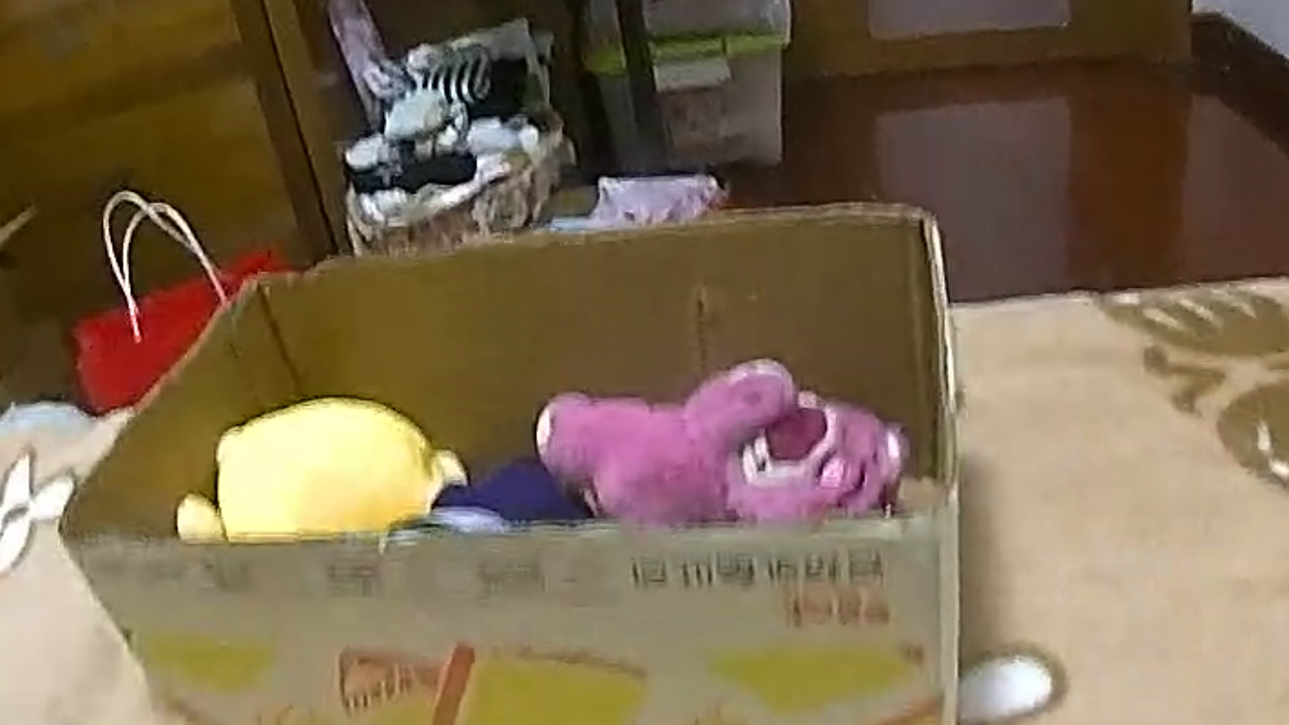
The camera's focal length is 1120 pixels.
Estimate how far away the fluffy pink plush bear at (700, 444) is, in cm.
36.2
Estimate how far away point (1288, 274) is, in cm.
132.4
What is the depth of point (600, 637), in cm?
26.7
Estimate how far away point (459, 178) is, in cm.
130.3
